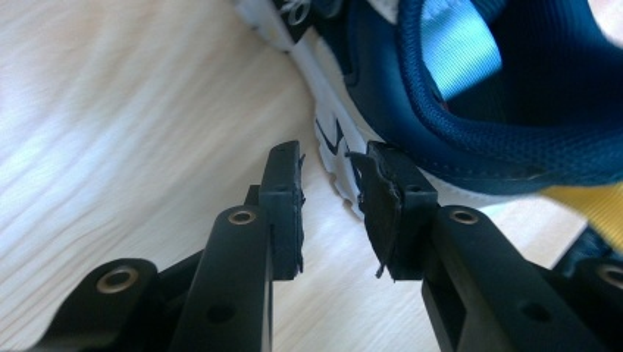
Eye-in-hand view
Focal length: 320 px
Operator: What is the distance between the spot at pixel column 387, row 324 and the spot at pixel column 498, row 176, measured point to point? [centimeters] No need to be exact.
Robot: 11
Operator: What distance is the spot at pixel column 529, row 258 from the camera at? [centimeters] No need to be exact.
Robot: 18
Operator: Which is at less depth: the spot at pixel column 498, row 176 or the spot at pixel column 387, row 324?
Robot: spot at pixel column 498, row 176
